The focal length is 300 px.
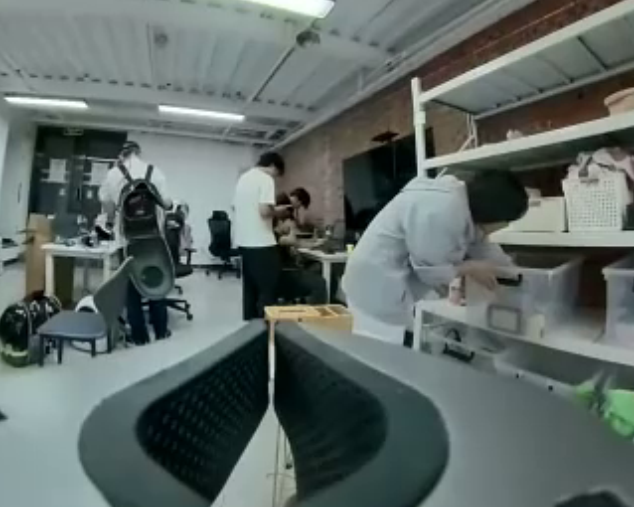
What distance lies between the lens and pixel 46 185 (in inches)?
169.20

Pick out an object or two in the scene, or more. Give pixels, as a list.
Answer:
- box [313, 319]

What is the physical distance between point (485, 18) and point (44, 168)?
6.959 m

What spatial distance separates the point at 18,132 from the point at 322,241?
5.654 m

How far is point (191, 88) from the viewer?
12.073 ft

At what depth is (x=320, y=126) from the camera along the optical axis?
4.324 m

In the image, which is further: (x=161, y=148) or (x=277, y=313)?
(x=161, y=148)

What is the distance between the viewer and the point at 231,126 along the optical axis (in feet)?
16.184

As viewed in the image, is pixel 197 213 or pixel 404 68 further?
pixel 197 213

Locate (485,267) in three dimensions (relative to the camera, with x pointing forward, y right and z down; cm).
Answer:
(125.1, 72.2, 8.0)

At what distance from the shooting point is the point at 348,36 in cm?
255.5

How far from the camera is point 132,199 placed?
73.25 inches

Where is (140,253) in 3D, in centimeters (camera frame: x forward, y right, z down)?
(198.1, -127.0, 4.3)

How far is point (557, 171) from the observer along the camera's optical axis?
5.118 feet

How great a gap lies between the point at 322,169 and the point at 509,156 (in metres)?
3.189

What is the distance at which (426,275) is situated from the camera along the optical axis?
1189 millimetres

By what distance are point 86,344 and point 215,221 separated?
3658 mm

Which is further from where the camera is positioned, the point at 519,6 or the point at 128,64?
the point at 128,64
